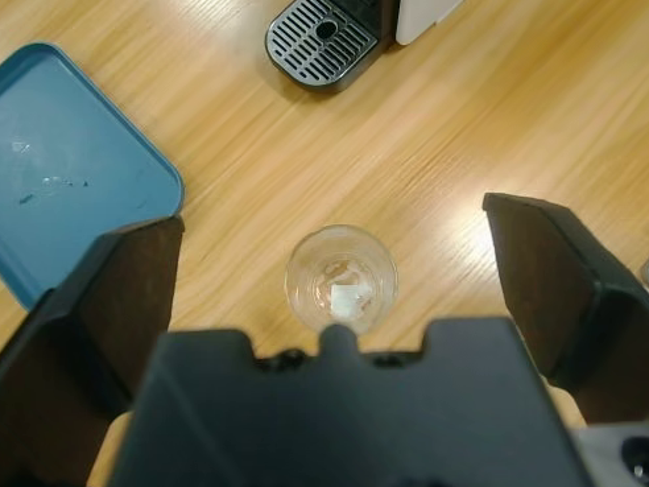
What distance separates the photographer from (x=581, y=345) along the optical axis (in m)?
0.081

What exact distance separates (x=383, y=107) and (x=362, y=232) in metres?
0.117

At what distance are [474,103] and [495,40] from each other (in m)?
0.067

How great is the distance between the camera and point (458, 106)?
0.345 metres

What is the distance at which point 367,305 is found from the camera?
0.319 metres

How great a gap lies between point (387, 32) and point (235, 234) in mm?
215

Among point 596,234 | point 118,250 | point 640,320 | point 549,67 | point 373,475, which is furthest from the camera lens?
point 549,67

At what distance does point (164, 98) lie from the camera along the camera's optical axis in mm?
371

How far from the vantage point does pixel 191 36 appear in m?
0.381

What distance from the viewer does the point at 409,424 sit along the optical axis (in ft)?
0.155

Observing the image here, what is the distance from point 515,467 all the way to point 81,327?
7.7 centimetres

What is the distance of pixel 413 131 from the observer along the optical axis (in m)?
0.345

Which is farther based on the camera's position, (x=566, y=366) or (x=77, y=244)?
(x=77, y=244)

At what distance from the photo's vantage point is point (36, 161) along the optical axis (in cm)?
36.8

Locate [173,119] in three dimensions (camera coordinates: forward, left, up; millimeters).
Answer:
(366, 140, 115)

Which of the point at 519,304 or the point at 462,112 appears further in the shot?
the point at 462,112

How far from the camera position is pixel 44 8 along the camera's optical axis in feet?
1.317

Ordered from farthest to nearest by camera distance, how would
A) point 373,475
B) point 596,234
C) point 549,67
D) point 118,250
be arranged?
point 549,67 > point 596,234 > point 118,250 > point 373,475

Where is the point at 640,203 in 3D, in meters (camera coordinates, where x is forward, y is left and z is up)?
(0.316, -0.262, 0.033)

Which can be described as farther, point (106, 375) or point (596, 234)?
point (596, 234)

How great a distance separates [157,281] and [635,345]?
0.111 metres

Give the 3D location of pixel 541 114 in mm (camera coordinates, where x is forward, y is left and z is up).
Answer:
(338, -190, 113)

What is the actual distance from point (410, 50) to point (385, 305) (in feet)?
0.767
